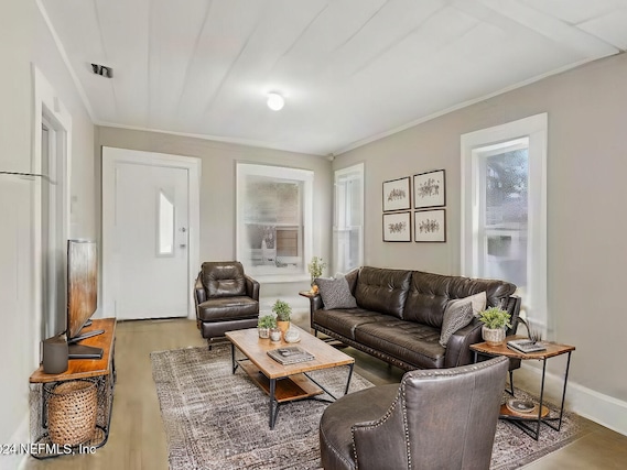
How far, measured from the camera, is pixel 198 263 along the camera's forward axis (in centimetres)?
545

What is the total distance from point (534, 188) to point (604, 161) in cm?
55

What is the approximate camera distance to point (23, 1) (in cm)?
211

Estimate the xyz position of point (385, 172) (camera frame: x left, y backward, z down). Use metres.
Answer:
(-0.96, -4.98, -0.84)

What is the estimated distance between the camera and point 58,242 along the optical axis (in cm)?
315

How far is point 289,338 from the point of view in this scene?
118 inches

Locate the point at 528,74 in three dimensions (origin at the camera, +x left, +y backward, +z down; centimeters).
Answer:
(-179, -306, -134)

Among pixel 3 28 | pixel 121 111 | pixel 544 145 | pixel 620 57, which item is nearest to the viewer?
pixel 3 28

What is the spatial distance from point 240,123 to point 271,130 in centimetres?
45

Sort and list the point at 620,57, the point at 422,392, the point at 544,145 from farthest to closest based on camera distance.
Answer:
the point at 544,145 → the point at 620,57 → the point at 422,392

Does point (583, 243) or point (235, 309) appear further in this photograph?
point (235, 309)

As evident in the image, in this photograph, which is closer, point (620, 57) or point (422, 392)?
point (422, 392)

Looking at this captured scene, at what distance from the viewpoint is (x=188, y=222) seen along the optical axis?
17.8 ft

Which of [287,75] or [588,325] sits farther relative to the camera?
[287,75]

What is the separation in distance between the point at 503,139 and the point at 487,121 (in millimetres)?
282

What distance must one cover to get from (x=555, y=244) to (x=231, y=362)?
302 cm

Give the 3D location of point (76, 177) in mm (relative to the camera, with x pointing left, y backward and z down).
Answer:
(2288, -3731, -554)

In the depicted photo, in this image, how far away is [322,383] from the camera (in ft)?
10.2

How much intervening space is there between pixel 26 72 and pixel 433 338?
3213mm

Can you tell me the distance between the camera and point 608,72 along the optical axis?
2.63 meters

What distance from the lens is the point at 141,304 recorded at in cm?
527

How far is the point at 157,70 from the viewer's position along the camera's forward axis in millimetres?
3263

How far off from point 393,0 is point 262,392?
9.31 ft
